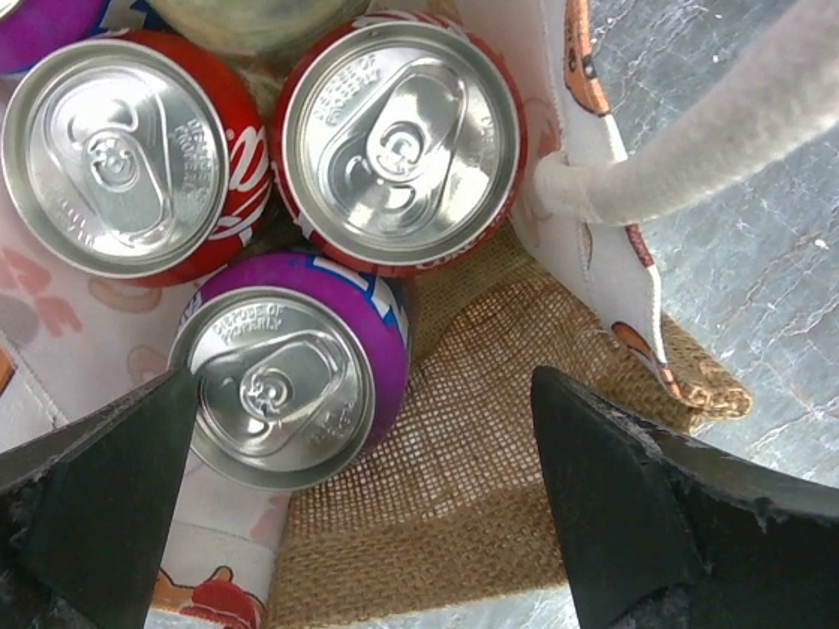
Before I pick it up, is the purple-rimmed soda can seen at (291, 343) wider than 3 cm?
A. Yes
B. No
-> A
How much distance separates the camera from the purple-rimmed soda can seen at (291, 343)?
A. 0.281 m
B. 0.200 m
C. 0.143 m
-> C
